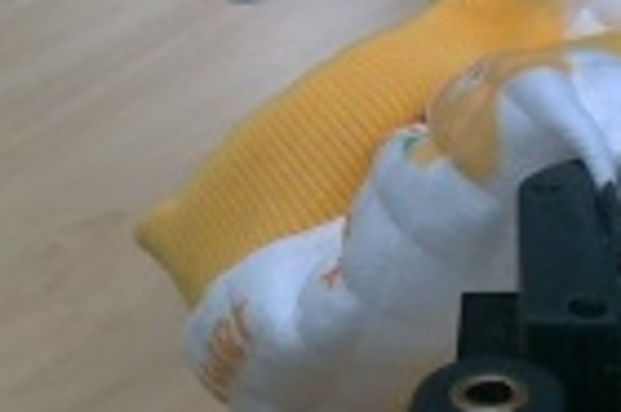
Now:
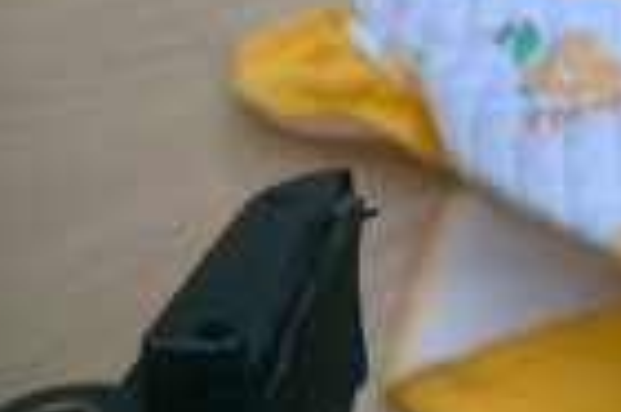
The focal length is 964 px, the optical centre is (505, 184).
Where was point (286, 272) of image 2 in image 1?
on the gripper
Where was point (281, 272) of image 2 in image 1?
on the gripper
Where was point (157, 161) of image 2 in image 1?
out of view
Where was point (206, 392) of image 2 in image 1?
on the gripper
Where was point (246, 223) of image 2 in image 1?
on the gripper
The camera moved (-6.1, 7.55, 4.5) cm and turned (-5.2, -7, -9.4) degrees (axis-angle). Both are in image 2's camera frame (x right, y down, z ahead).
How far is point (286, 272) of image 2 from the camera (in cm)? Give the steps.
Match in image 1: it moves with the camera, so can't triangulate
Depth ~ 8.1 cm
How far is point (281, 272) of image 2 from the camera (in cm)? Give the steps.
Match in image 1: it moves with the camera, so can't triangulate
Depth ~ 8.0 cm
